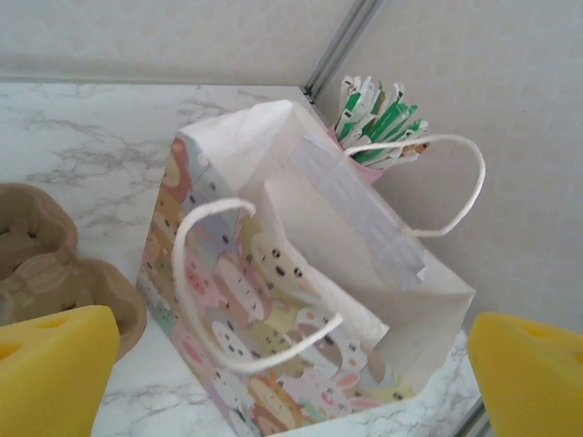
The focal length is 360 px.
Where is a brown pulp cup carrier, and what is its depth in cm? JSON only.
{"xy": [46, 279], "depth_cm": 33.0}
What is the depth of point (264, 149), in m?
0.324
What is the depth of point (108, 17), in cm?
50.6
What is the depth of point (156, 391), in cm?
37.2
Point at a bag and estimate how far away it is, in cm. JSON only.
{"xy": [261, 323], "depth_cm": 24.8}
